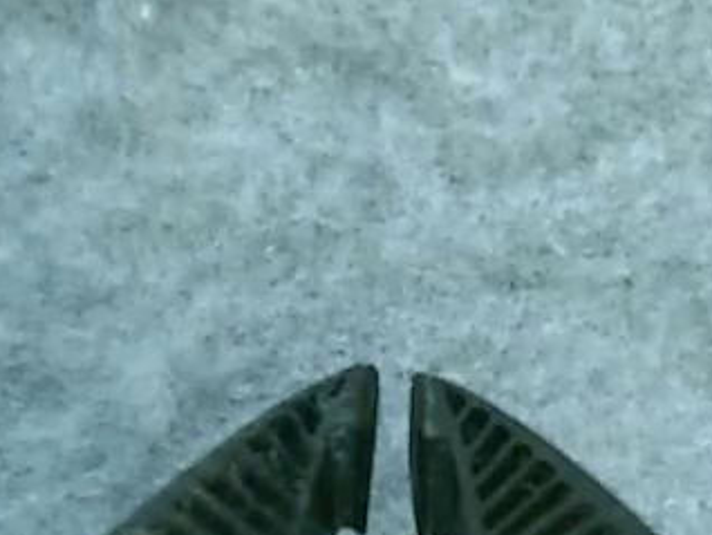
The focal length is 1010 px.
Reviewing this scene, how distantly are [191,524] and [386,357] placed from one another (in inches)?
1.76

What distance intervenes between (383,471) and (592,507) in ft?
0.134

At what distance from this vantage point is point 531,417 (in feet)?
0.442

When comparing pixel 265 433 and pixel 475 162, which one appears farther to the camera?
pixel 475 162

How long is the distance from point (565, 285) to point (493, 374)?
0.051 ft

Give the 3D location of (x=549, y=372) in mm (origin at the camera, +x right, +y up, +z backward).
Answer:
(26, -14, -134)

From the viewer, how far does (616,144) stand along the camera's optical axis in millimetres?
135

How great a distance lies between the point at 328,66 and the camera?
5.54 inches

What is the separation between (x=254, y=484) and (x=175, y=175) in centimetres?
5.2

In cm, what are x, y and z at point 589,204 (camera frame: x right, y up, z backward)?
(3.2, 0.9, -13.5)

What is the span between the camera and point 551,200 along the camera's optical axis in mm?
136

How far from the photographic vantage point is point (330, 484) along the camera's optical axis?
108mm

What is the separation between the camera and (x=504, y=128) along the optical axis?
0.137 metres

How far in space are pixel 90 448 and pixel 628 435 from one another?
7.1 centimetres

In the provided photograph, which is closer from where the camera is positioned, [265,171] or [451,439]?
[451,439]

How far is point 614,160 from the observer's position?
0.443 feet

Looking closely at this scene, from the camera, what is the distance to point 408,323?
0.137m

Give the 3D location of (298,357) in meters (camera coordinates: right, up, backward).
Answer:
(-0.008, -0.012, -0.138)

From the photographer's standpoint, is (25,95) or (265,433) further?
(25,95)

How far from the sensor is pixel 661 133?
0.135m
